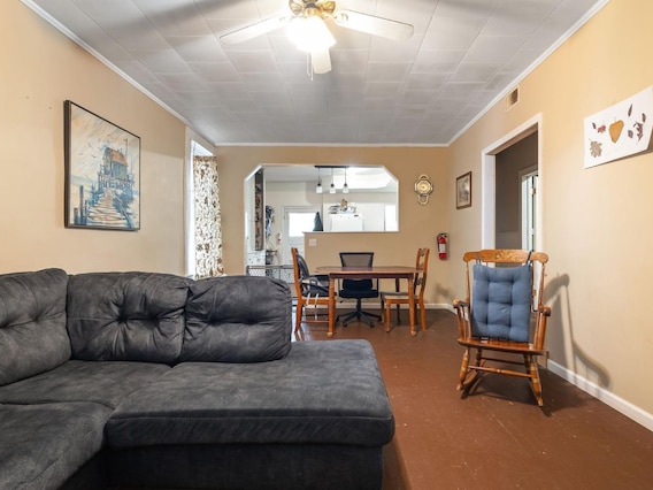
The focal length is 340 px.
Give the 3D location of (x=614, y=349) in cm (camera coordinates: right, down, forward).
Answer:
(180, 65, 204)

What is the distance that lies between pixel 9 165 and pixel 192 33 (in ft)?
4.90

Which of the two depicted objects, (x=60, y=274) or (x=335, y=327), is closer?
(x=60, y=274)

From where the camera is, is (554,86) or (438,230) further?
(438,230)

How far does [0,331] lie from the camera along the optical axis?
1.59 meters

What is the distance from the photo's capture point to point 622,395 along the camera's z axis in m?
1.99

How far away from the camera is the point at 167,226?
12.8 ft

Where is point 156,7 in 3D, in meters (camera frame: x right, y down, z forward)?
(-1.12, -1.57, 2.29)

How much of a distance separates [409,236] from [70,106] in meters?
4.40

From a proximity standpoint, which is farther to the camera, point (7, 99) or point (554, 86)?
point (554, 86)

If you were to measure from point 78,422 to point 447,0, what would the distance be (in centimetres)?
290

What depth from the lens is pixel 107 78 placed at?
2973mm

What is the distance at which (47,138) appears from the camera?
2.35m

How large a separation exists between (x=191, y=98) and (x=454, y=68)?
270cm

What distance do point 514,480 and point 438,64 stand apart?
9.84ft

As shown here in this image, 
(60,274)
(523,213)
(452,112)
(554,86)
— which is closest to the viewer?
(60,274)

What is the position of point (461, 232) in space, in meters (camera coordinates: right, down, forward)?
(1.94, -0.17, 4.77)

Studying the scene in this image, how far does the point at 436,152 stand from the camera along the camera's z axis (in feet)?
17.6

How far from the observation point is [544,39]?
8.29 feet

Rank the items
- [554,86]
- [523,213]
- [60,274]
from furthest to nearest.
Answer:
1. [523,213]
2. [554,86]
3. [60,274]

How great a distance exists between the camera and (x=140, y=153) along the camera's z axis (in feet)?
11.2

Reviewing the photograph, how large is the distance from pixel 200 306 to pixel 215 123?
3.29 metres

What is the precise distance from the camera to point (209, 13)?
2.34 metres
